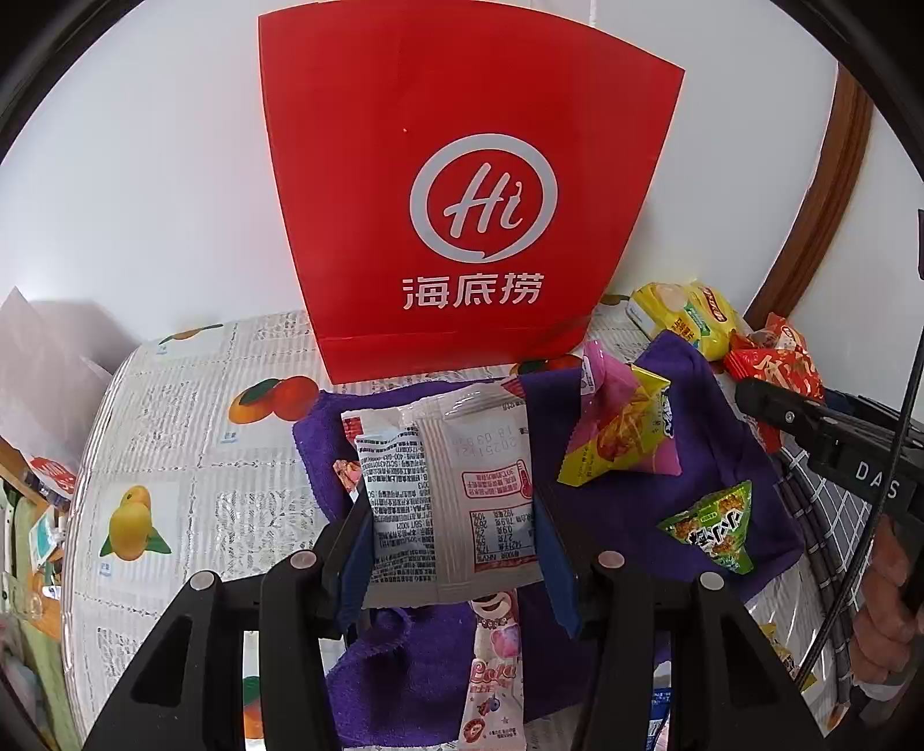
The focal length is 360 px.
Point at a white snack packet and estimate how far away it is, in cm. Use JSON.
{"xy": [444, 463], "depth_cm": 11.1}
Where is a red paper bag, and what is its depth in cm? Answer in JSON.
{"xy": [466, 155], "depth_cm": 14.8}
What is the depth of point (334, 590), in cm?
6.7
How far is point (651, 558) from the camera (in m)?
0.201
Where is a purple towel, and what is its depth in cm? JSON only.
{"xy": [399, 684], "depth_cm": 13.8}
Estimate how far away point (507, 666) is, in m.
0.130
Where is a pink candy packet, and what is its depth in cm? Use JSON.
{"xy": [485, 705], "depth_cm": 11.5}
